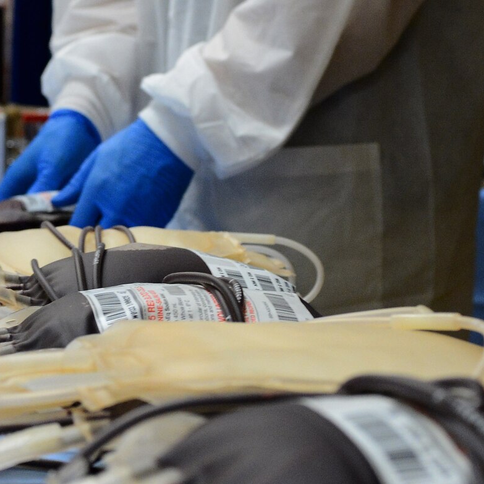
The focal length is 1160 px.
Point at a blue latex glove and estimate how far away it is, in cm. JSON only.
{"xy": [127, 182], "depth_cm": 112.1}
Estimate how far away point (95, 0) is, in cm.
154.4
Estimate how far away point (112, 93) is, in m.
1.526
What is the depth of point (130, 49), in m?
1.525
